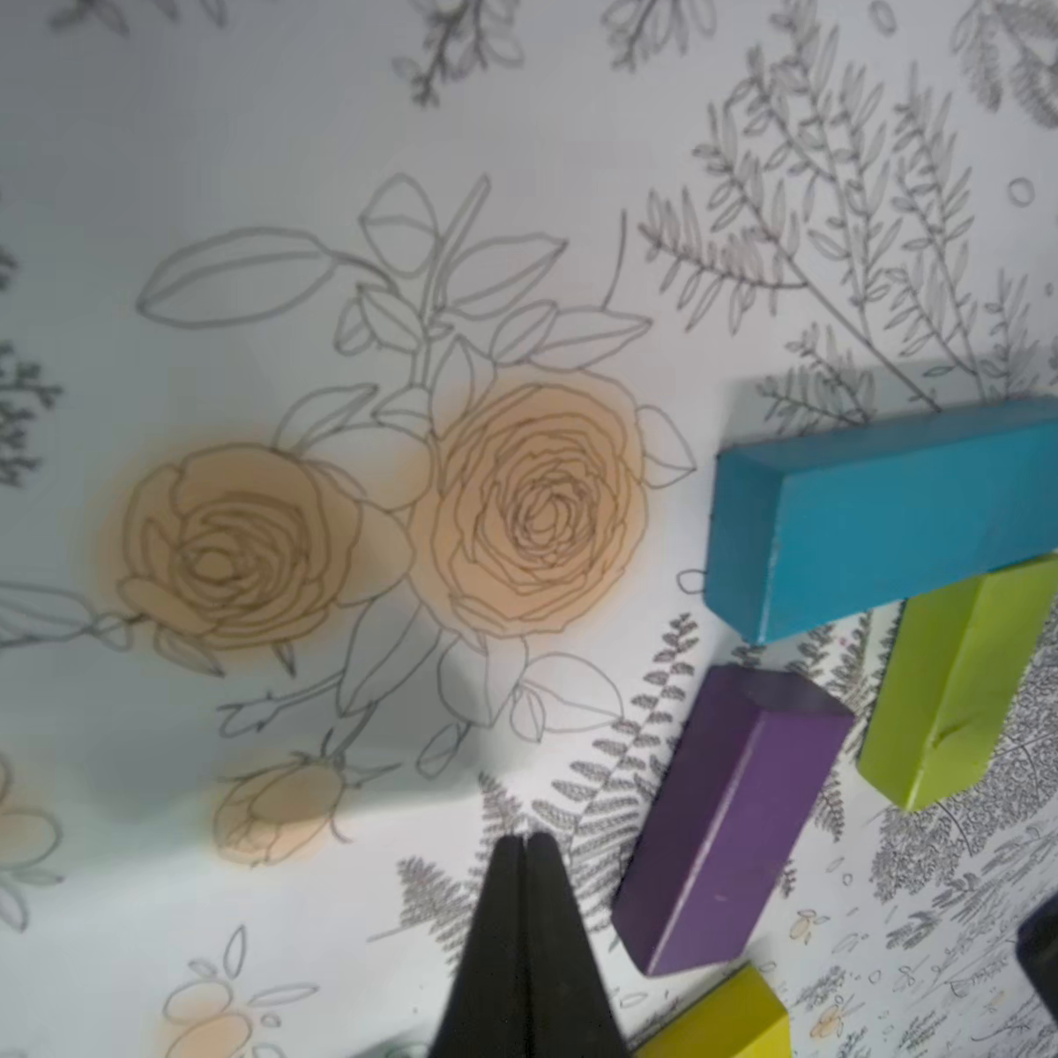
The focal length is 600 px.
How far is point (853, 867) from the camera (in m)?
0.173
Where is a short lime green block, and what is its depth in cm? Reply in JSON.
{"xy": [968, 633], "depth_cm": 12.6}
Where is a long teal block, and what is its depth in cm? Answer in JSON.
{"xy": [862, 516], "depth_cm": 9.9}
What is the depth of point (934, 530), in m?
0.108
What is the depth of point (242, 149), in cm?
6.1
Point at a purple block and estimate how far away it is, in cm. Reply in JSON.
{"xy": [763, 733], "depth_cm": 10.7}
